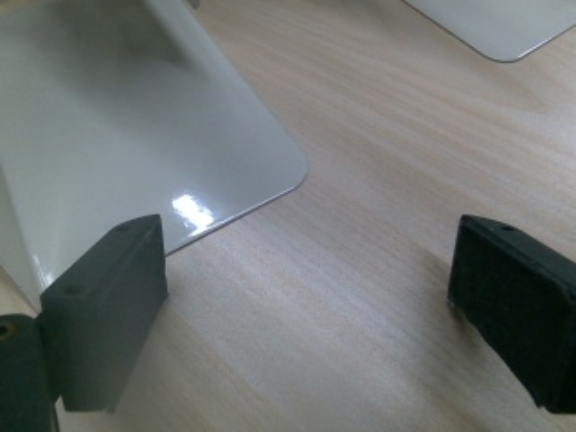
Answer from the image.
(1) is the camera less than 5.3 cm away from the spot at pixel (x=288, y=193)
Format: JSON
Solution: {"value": false}
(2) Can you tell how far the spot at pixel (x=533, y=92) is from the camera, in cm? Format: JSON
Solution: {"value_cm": 14.2}
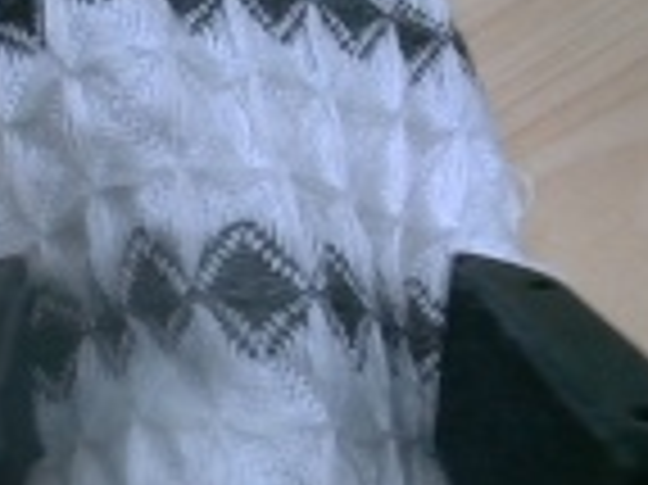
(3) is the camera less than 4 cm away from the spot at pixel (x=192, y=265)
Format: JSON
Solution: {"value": false}
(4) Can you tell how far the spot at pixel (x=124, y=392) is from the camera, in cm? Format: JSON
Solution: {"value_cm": 8.3}
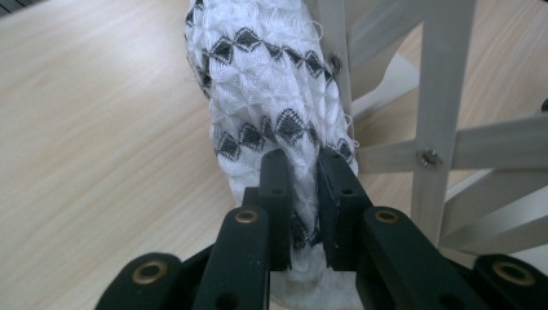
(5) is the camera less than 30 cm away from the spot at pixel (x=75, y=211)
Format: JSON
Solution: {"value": true}
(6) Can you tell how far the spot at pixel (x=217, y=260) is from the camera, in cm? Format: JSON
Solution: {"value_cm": 5.8}
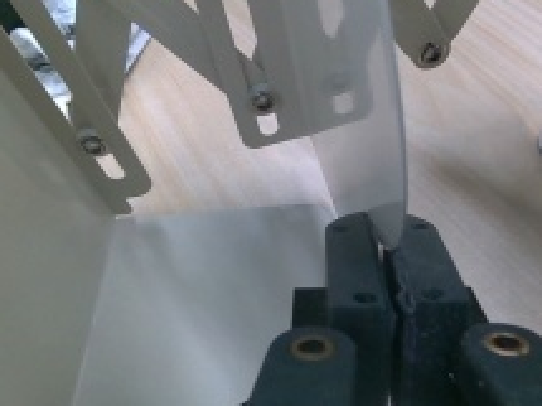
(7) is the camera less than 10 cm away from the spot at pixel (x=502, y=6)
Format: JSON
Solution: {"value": false}
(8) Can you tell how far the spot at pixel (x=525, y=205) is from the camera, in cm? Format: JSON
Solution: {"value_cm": 18.6}
